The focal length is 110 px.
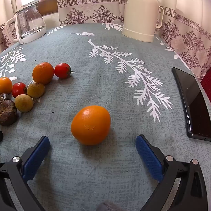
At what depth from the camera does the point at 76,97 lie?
142 mm

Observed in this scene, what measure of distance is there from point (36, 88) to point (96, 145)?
0.12 metres

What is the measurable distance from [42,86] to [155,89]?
0.583 ft

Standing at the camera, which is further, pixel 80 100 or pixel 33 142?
pixel 80 100

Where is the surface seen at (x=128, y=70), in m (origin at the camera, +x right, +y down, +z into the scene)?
(0.044, -0.064, 0.186)

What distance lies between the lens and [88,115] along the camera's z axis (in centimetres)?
9.3

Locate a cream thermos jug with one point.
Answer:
(140,16)

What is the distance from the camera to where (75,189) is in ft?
0.24

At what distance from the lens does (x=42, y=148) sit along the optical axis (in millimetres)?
82

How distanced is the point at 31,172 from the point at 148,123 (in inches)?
5.28

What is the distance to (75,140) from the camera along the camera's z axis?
0.11 meters

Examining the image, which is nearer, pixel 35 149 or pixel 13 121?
pixel 35 149

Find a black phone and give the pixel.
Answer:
(194,102)

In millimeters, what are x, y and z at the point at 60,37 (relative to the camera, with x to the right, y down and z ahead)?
(-149, -240, 293)

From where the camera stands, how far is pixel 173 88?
0.548 feet

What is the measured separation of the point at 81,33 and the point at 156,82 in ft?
1.03

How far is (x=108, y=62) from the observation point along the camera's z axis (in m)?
0.20

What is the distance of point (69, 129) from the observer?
0.12 m

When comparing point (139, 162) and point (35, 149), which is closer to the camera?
point (35, 149)
